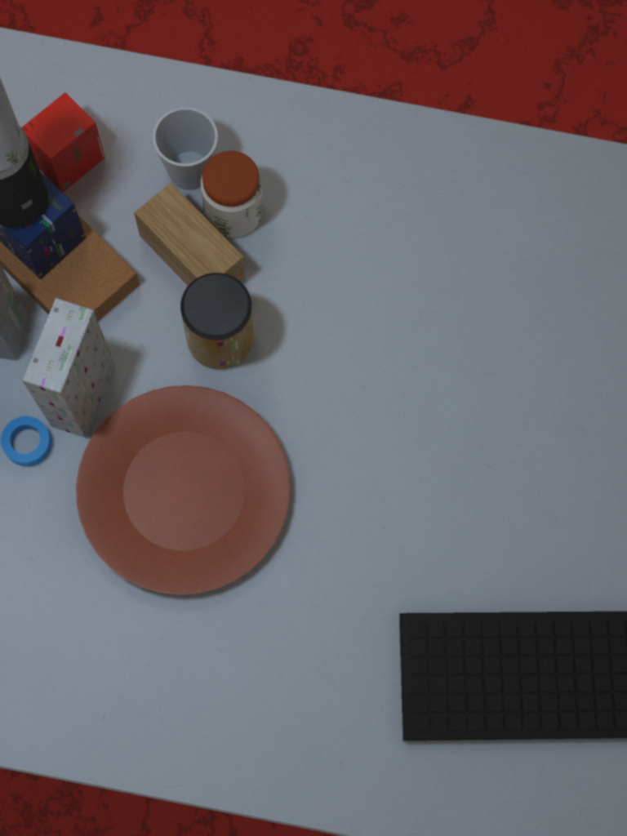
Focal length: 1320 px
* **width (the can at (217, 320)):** 0.2 feet
